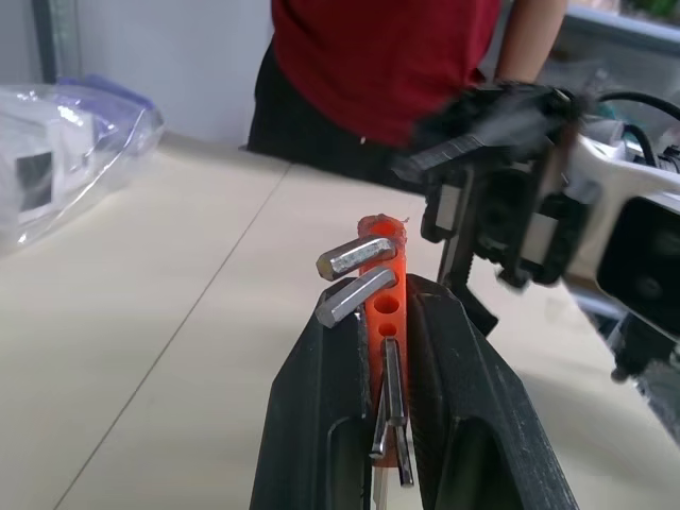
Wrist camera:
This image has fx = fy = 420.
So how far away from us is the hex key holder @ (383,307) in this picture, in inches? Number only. 3.2
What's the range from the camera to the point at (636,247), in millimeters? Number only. 149
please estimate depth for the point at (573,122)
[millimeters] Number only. 164
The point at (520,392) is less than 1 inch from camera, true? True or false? False
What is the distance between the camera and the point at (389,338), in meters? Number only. 0.076
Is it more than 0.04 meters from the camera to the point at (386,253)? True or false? True
